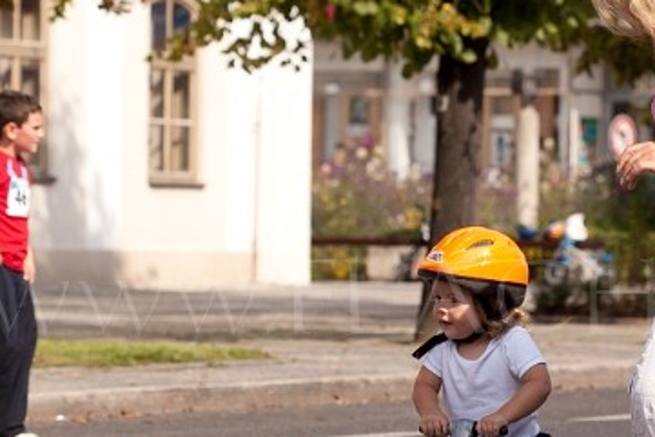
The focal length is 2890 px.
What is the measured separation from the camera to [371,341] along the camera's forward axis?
22.1 m

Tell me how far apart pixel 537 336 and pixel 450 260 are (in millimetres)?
15159

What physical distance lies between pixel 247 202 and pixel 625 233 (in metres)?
7.83

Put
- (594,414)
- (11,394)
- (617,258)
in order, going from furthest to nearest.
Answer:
(617,258), (594,414), (11,394)

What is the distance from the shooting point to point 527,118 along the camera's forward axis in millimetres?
42670

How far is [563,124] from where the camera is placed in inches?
2896

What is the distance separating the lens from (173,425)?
15.3m

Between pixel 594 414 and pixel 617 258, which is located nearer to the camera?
pixel 594 414

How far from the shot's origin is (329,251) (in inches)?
1533

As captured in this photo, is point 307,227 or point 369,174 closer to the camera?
point 307,227

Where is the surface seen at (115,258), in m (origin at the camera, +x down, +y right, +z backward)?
(0.46, -2.43, -33.25)

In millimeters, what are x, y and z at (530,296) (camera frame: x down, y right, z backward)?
(741, 1931, -27458)

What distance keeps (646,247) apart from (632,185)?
68.2 feet

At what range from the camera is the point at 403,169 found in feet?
222

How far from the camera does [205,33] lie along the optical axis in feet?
71.3

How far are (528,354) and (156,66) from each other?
2628 cm

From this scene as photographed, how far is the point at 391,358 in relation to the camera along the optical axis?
19.8 m

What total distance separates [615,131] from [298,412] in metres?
18.7

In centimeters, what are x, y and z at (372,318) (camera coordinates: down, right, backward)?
(93, 42, -2702)

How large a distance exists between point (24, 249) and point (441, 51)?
7762 mm

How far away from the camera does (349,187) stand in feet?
139

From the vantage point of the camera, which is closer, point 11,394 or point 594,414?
point 11,394

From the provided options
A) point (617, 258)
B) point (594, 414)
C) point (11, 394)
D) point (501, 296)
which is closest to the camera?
point (501, 296)
